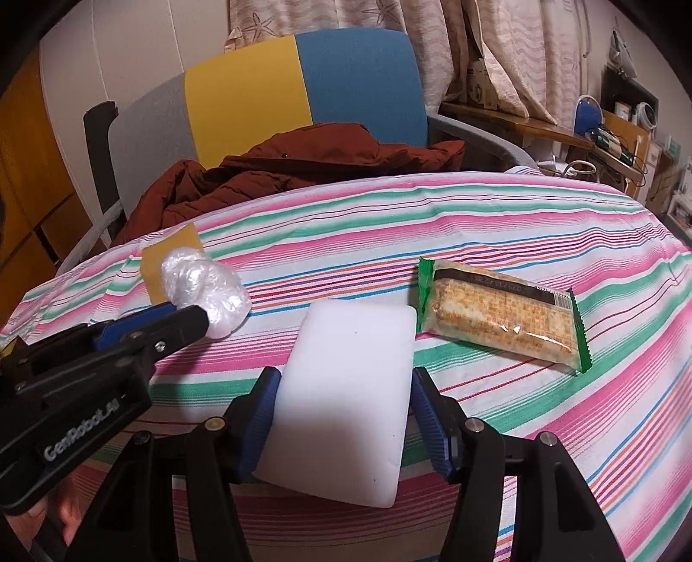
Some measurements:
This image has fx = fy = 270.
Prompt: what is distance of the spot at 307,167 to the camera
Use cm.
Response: 36.6

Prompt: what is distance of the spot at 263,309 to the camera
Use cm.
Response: 16.7

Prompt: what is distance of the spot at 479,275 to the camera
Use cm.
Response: 14.1

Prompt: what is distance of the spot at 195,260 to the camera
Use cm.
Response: 14.6

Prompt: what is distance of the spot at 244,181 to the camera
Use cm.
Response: 38.0

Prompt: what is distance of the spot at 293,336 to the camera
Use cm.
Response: 15.0

